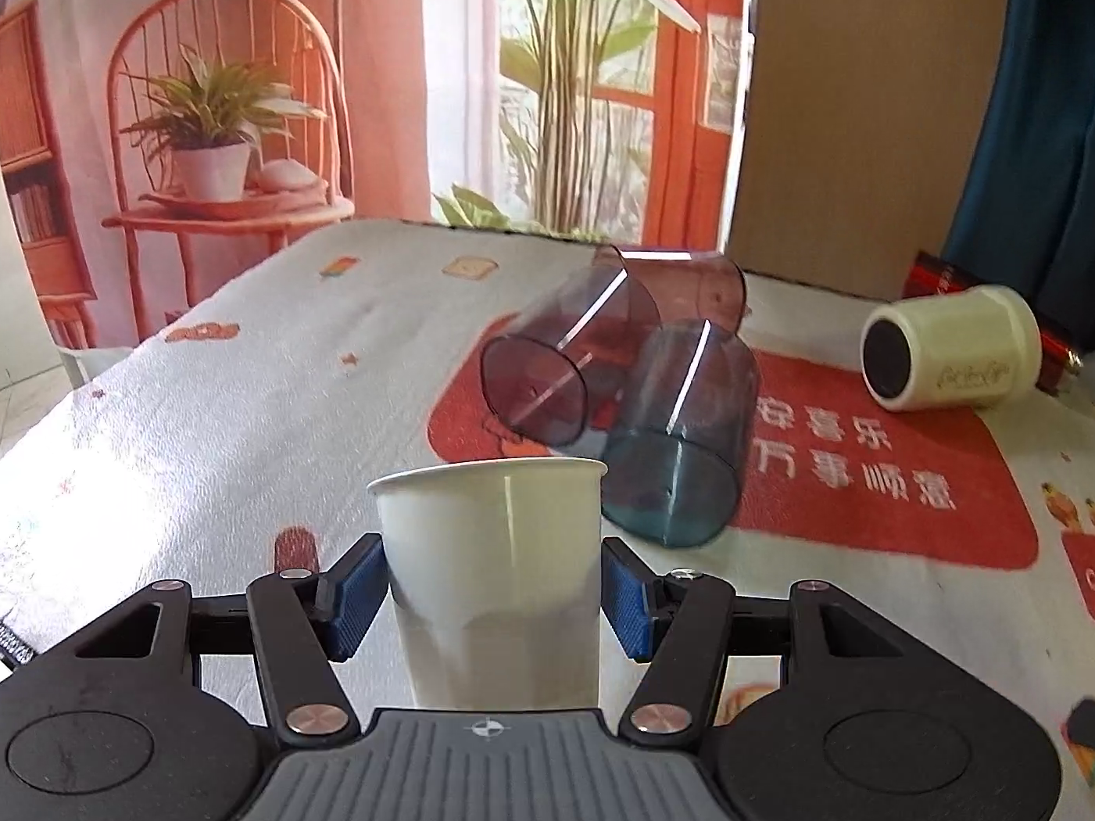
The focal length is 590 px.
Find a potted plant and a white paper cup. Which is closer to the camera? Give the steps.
Potted plant: at (209, 130), depth ≈ 67.6 cm
White paper cup: at (495, 568), depth ≈ 11.9 cm
Depths: 11.9 < 67.6
Answer: white paper cup
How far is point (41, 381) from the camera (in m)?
1.22
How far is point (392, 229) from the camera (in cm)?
55.7
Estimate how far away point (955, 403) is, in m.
0.30
